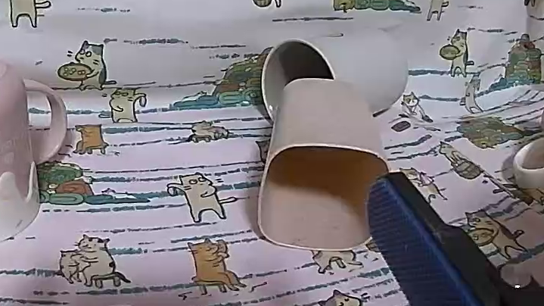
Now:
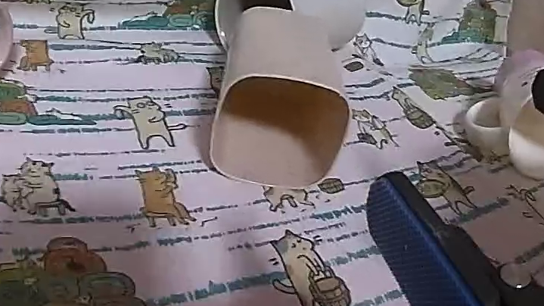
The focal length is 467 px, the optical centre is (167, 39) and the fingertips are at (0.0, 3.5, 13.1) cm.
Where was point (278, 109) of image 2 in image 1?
[321, 174]
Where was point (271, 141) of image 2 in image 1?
[316, 205]
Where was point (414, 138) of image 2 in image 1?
[462, 189]
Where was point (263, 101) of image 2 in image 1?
[306, 167]
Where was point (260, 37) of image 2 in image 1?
[300, 108]
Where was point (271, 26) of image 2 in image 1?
[310, 96]
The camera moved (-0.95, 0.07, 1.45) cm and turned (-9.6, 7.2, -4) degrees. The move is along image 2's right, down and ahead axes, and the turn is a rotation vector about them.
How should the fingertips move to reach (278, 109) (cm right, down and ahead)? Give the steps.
Match in image 1: (321, 174)
Lens distortion: too large to triangulate
Estimated depth ≈ 29.5 cm
Right of the camera ≈ 7.2 cm
Down from the camera ≈ 4.6 cm
Offset = (right, down, depth) - fingertips = (7.2, 4.6, 29.5) - (0.0, 3.5, 13.1) = (7.2, 1.1, 16.4) cm
Between the fingers? no
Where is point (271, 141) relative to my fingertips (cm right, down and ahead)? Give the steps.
Match in image 1: (316, 205)
Lens distortion: too large to triangulate
Estimated depth ≈ 27.8 cm
Right of the camera ≈ 6.4 cm
Down from the camera ≈ 6.3 cm
Offset = (right, down, depth) - fingertips = (6.4, 6.3, 27.8) - (0.0, 3.5, 13.1) = (6.4, 2.8, 14.7) cm
Between the fingers? no
